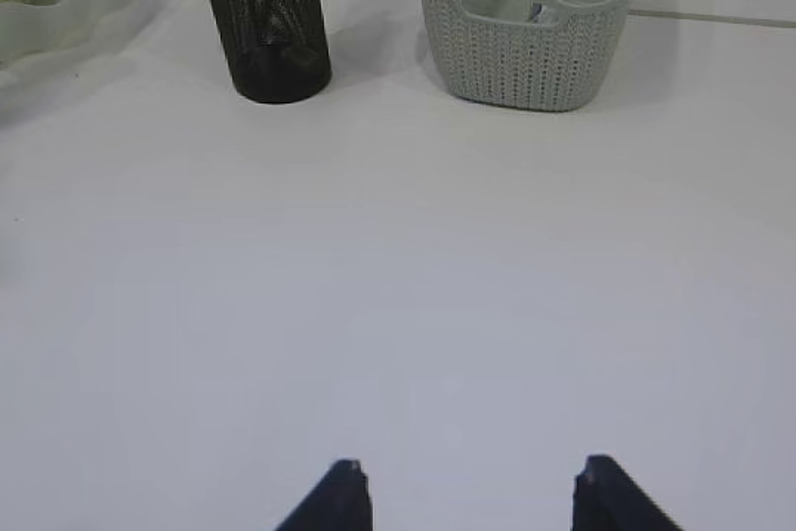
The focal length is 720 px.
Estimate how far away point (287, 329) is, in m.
0.427
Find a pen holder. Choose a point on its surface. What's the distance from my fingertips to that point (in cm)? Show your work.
Where the fingertips would meet: pixel (470, 479), depth ~ 12.1 cm
Pen holder: pixel (271, 46), depth ~ 55.1 cm
Forward = object depth - fingertip depth = 55.1 - 12.1 = 43.0 cm
Right of the fingertips ~ -15.4 cm
Down from the fingertips ~ -23.7 cm
Straight-line distance = sqrt(forward**2 + right**2 + down**2) = sqrt(43.0**2 + (-15.4)**2 + (-23.7)**2) = 51.5 cm
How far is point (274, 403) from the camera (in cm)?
39.5
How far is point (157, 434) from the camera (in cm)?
38.4
